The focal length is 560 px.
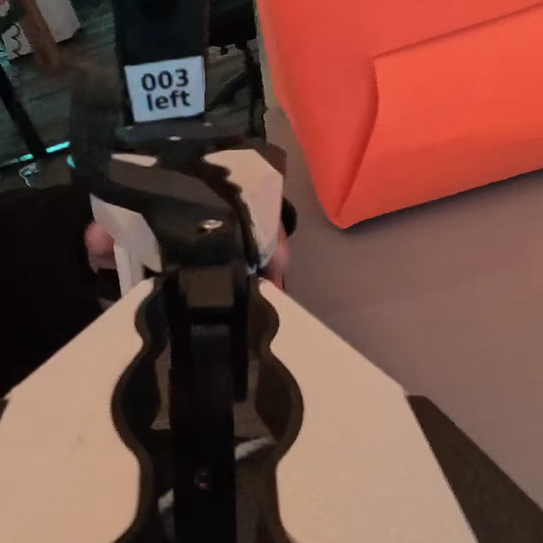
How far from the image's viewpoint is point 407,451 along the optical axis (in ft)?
0.27

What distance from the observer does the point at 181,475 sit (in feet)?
0.38

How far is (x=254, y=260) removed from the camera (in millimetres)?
175

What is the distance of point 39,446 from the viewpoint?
0.258ft

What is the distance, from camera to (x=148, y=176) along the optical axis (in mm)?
196

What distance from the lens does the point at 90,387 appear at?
0.09 m

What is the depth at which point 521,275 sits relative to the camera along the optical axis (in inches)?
17.95
